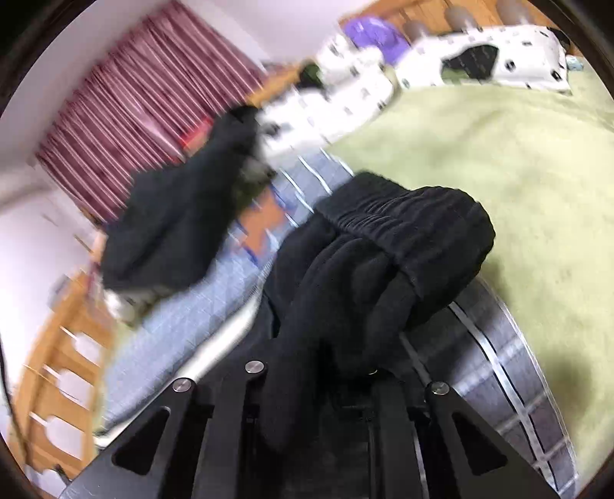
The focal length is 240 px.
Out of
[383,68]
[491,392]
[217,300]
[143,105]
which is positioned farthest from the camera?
[143,105]

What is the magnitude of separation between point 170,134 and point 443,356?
248.2cm

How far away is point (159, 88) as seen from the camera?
1443 millimetres

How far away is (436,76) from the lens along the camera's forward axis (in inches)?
17.12

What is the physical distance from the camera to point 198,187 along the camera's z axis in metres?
0.42

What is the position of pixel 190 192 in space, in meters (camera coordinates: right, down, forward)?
(-0.243, -0.140, 0.420)

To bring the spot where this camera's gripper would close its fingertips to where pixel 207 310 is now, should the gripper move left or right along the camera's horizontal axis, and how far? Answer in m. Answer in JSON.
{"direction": "left", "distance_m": 0.175}

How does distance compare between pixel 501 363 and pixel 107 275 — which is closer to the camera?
pixel 501 363

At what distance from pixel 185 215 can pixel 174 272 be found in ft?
0.39

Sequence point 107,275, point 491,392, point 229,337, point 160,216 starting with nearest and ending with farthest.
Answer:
point 491,392
point 229,337
point 160,216
point 107,275

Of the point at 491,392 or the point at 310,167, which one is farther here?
the point at 310,167

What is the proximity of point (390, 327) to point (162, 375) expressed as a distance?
0.43 m

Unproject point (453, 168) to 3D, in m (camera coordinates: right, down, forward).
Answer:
(0.162, -0.107, 0.220)

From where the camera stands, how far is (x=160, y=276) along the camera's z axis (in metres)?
0.44

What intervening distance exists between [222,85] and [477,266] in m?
2.53

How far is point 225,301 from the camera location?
0.35 meters

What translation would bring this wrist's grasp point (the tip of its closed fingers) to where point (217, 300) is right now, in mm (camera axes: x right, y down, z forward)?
(-157, 28, 239)

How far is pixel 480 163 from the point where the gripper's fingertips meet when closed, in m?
0.25

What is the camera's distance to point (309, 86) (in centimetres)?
72.2

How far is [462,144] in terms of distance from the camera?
0.24 metres

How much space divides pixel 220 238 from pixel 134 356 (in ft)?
1.42

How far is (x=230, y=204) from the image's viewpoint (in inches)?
19.42

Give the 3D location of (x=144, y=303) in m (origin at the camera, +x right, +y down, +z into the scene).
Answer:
(-0.515, 0.129, 0.589)

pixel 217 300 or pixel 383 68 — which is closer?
pixel 217 300

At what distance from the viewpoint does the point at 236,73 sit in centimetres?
169.0

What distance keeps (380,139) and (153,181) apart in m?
0.53

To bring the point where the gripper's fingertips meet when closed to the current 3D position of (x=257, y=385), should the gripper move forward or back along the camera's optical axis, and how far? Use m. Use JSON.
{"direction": "back", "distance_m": 0.054}
